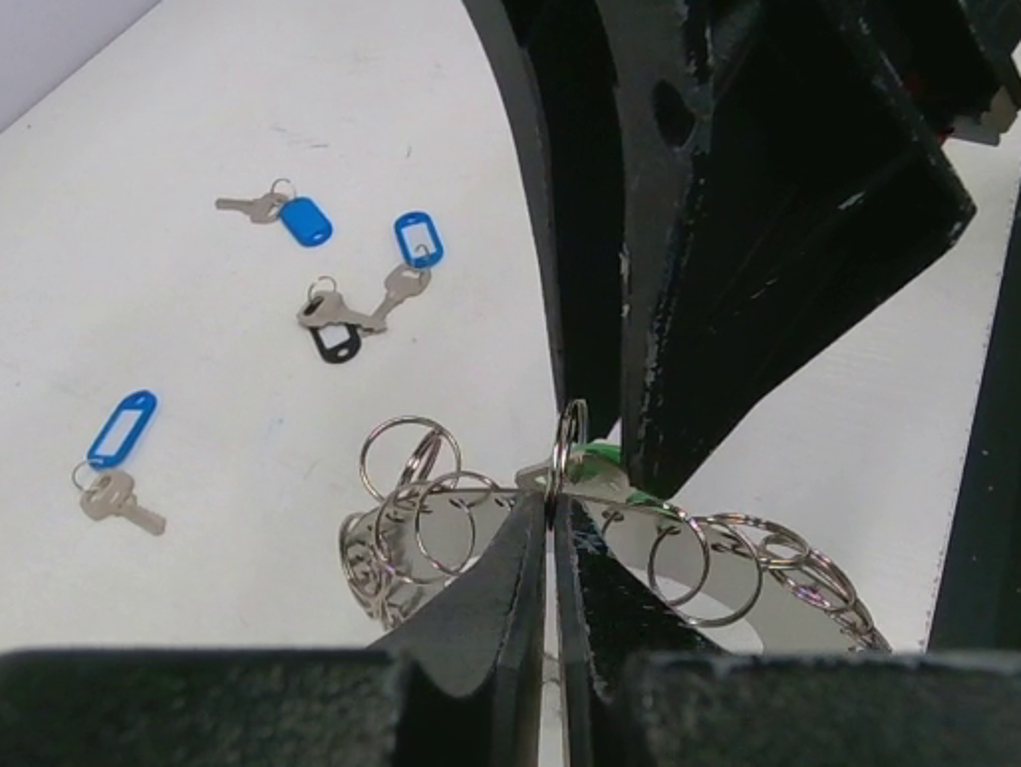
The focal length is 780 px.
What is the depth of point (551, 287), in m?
0.159
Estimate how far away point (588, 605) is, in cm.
9.2
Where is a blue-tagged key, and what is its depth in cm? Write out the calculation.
Location: (114, 442)
Endpoints: (96, 470), (147, 392)
Span in pixels = √((147 − 96)² + (470 − 392)²) = 93 px
Real span ≈ 4.7 cm
Distance from the camera = focal length × real span ÷ span in pixels = 780 × 4.7 ÷ 93 = 39.4 cm
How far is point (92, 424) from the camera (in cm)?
40.2
